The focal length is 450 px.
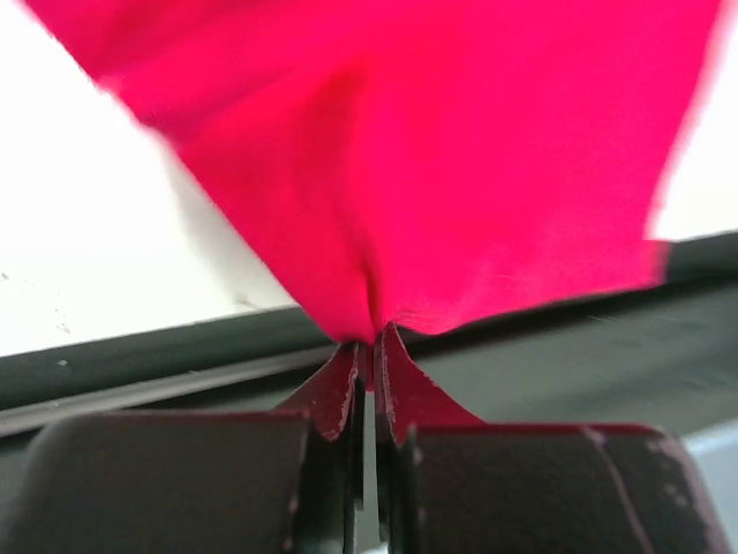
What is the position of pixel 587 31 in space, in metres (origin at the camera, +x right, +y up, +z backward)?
(0.065, 0.076, -0.138)

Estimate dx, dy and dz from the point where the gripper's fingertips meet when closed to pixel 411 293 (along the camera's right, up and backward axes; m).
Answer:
(0.014, 0.013, -0.006)

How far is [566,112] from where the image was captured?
14.8cm

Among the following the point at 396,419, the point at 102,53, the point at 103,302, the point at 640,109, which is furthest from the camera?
the point at 640,109

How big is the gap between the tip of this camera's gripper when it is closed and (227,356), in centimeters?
5.0

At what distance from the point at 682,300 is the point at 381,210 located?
0.17 m

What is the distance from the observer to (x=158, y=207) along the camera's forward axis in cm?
12.4

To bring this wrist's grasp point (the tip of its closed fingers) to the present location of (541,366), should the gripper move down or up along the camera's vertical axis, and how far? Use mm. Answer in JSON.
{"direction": "down", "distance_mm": 22}

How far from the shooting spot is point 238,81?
0.372ft

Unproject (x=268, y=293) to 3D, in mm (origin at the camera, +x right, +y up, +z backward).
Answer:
(-35, -5, -147)

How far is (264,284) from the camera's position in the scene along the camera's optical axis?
0.14 m

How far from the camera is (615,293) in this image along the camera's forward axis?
209mm

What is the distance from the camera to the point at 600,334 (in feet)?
0.69

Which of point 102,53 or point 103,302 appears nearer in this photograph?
point 102,53

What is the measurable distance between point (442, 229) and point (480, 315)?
4.5 centimetres

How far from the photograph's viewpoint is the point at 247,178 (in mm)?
126

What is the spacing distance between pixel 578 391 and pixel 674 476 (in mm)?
214

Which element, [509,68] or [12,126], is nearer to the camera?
[12,126]

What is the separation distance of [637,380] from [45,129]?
0.27 meters

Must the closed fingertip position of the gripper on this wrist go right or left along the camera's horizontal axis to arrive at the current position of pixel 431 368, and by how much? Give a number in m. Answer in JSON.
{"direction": "right", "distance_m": 0.025}

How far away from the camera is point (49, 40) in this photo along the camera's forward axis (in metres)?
0.10

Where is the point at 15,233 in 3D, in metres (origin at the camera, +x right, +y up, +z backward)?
(-0.093, 0.012, -0.115)

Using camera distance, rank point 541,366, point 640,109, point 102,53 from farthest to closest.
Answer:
point 541,366, point 640,109, point 102,53

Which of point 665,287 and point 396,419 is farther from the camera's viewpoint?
point 665,287

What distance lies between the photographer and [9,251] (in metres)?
0.12

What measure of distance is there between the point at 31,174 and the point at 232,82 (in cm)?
5.5

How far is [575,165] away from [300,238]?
3.91 inches
